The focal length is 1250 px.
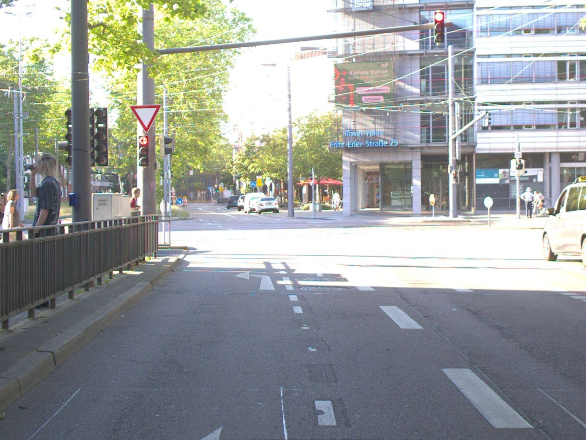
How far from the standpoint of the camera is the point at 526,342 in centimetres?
1312

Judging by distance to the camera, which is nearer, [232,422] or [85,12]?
[232,422]

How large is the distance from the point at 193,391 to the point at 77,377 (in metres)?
1.17

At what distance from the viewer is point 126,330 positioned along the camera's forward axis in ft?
46.0

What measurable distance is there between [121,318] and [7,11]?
925 cm

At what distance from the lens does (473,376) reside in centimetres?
1063

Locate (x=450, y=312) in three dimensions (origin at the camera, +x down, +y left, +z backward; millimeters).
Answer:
(1192, -2043, -16290)

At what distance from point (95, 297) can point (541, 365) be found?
287 inches

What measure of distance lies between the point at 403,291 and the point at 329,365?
8.91 metres

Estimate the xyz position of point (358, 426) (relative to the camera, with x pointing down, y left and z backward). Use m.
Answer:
(1.37, -0.44, -8.41)

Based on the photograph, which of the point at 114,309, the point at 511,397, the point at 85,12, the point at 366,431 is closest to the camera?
the point at 366,431

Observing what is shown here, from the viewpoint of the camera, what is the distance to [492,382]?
10140 millimetres

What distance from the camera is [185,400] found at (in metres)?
9.32

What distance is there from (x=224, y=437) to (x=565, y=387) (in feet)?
11.2

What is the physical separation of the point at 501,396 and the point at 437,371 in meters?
1.34

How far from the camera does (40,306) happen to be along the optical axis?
44.2ft

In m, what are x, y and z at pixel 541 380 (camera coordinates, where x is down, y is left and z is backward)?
(1.33, -2.07, -10.46)

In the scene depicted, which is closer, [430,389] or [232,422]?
[232,422]

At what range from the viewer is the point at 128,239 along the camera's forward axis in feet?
70.5

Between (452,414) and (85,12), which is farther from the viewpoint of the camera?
(85,12)

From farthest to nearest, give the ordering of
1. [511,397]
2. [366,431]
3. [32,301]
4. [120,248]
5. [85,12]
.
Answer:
1. [85,12]
2. [120,248]
3. [32,301]
4. [511,397]
5. [366,431]

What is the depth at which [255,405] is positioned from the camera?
361 inches

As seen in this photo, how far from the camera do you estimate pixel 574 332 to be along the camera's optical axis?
46.4 ft
